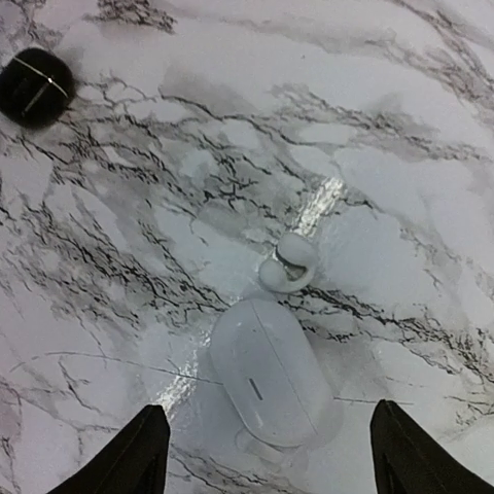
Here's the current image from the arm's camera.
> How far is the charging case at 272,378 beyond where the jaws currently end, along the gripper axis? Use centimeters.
3.4 cm
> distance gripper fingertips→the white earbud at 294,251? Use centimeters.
7.7 cm
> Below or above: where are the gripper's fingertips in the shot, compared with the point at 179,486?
above
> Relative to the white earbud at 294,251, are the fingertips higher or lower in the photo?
lower
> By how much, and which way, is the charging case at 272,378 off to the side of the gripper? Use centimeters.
right by 0.1 cm
